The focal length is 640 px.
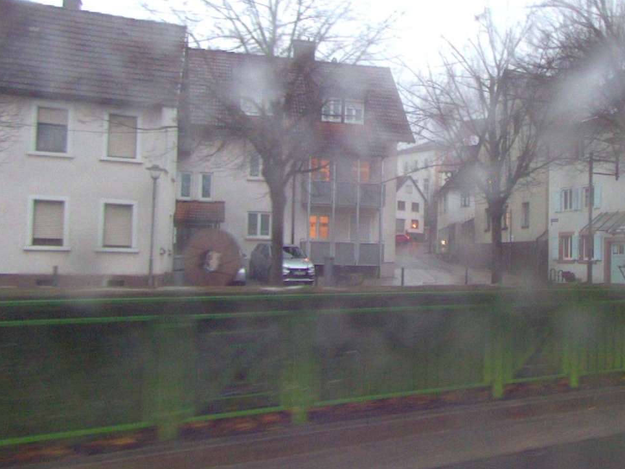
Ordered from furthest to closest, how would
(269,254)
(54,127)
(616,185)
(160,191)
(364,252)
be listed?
(364,252)
(616,185)
(160,191)
(54,127)
(269,254)

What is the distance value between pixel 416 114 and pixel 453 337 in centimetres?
1357

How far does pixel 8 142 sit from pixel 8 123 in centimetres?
57

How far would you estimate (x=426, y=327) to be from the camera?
18.4 ft

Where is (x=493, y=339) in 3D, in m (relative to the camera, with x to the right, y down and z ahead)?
(1.67, 0.93, 5.73)

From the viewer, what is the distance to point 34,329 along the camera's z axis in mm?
4259

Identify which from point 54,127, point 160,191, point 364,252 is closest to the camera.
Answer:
point 54,127

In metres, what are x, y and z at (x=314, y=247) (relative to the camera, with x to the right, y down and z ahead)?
(0.15, 0.55, 29.76)

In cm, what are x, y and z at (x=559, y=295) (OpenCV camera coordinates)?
(252, 60, 630)

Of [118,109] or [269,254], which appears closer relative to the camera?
[269,254]

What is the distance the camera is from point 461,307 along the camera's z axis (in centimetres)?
580

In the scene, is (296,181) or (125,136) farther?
(296,181)

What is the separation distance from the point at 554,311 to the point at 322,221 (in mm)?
25116

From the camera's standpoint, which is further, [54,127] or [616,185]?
[616,185]

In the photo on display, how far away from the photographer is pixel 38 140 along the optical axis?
2167cm

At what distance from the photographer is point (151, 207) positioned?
22519 mm

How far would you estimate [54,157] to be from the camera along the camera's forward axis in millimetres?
21629

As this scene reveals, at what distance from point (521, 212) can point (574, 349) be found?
32.4 metres

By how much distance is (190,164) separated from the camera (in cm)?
3024

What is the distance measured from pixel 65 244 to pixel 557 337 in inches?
734

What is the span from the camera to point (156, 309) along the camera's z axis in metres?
4.61

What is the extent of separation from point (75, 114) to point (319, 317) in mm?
18912

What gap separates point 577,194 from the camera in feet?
95.4
